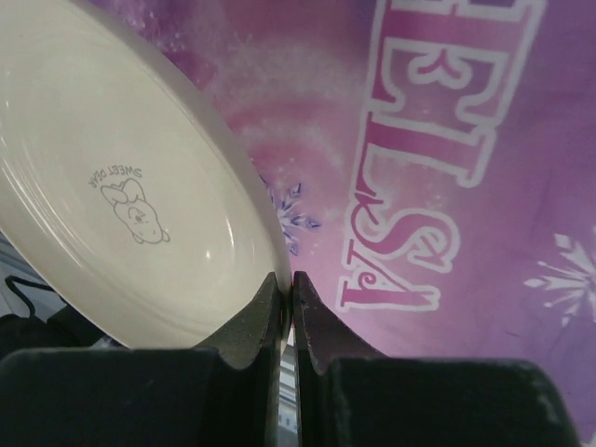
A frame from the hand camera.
Could you work out the distance between point x=489, y=208 and point x=92, y=114 (mm)?
Approx. 210 mm
Say how far point x=60, y=21 is from point x=20, y=119. (Unit: mm)
Approx. 78 mm
From this vantage point, how far off is point x=489, y=208 (mm)?
Approx. 213 mm
Is point x=345, y=186 at a shallower depth than point x=92, y=114? Return a boolean.
False
closer to camera: point x=20, y=119 or point x=333, y=295?
Point x=20, y=119
How far is point x=60, y=21 from where the picture was taken (mm)?
Approx. 115 mm
Give me the range from the camera to point x=479, y=103. (Unit: mm)
Approx. 190 mm
